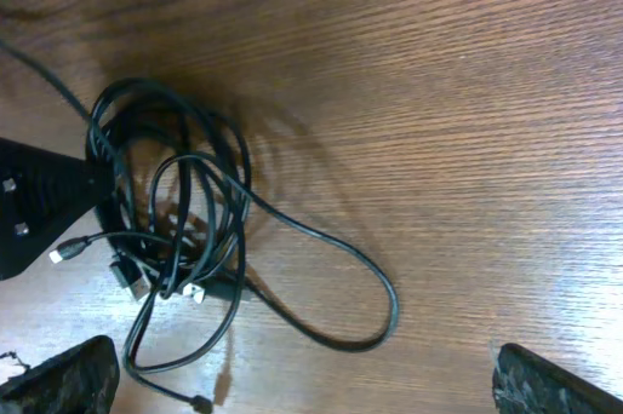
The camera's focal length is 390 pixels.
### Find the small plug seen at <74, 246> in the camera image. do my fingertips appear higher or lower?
lower

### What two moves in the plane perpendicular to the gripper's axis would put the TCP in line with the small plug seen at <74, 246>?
158 millimeters left; 55 millimeters down

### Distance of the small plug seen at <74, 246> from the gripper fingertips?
about 229 millimeters

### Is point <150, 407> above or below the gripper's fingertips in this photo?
below

